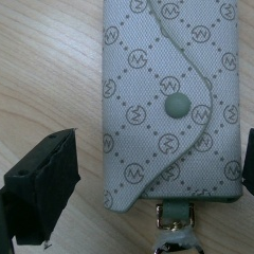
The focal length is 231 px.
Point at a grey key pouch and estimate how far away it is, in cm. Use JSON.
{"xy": [171, 99], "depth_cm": 9.4}
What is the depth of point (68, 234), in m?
0.12
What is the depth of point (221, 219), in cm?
11.6
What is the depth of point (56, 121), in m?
0.12
